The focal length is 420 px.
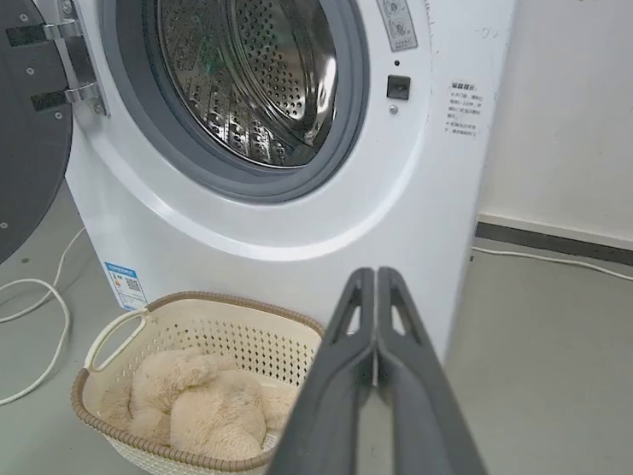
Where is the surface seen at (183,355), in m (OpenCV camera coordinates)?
(-0.179, 0.159, 0.584)

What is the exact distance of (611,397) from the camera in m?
0.634

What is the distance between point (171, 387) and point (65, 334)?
0.379 m

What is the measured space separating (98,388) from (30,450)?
0.619 feet

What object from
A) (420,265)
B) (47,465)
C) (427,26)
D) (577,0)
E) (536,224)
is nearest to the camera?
(427,26)

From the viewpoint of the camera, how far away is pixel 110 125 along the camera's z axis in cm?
61.2

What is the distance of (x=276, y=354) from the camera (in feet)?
2.169

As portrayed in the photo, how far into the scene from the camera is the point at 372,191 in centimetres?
48.5

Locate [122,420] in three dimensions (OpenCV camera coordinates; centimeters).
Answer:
(-25.1, 23.8, 56.3)

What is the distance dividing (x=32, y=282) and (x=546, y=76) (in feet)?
3.826

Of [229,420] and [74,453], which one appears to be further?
[74,453]

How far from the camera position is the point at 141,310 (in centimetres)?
63.8

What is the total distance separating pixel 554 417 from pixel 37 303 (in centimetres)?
101.0

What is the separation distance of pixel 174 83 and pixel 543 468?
2.493ft

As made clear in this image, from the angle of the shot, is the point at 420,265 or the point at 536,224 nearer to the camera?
the point at 420,265

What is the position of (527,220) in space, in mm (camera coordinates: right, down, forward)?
(502, -42, 957)

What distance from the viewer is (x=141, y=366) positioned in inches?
24.34

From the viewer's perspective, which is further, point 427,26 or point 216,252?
point 216,252

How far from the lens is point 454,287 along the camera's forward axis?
0.484 metres

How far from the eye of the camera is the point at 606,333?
75.0cm

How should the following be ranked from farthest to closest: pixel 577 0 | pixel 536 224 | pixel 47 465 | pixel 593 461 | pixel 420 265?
pixel 536 224 → pixel 577 0 → pixel 47 465 → pixel 593 461 → pixel 420 265

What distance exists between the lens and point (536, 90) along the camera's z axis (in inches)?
31.92

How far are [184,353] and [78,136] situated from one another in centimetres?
33.8
